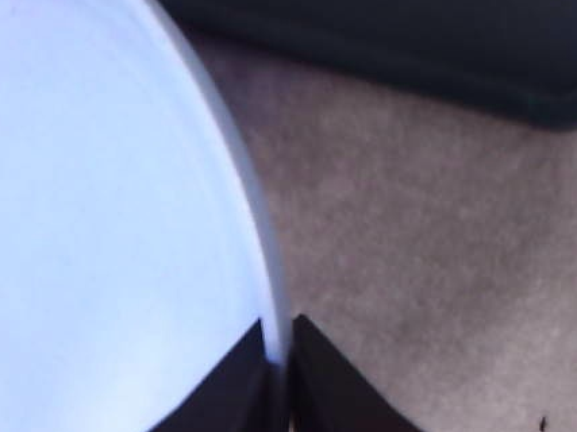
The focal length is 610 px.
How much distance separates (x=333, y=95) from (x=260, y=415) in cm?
18.1

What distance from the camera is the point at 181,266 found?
139 mm

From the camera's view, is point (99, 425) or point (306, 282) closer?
point (99, 425)

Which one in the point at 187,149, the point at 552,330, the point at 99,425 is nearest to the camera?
the point at 187,149

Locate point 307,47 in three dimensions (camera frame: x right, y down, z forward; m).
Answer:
(0.008, -0.072, 0.256)

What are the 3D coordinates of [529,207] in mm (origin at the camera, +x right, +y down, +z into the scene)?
(89, -3, 229)

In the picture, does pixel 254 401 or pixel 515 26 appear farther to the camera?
pixel 515 26

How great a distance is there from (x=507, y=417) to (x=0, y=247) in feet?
0.593

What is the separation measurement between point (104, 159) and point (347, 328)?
0.136 metres

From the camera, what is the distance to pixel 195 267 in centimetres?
13.6

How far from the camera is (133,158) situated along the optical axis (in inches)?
5.41

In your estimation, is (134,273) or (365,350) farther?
(365,350)

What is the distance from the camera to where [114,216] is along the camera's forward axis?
14.6 cm

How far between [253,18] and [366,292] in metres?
0.128

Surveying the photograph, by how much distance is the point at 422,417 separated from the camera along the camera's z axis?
234mm

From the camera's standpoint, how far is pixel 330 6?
0.255m

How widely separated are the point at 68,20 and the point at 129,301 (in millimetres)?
68

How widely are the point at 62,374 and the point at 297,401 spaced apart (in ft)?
0.325

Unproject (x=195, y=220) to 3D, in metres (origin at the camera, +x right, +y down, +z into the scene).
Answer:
(-0.020, 0.001, 0.133)

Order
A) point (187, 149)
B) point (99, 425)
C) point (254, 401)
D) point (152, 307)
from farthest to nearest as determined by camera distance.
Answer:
point (99, 425) → point (152, 307) → point (187, 149) → point (254, 401)

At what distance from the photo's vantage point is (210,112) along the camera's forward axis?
95 millimetres

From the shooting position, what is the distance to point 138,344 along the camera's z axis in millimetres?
155

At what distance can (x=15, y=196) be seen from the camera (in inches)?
6.59
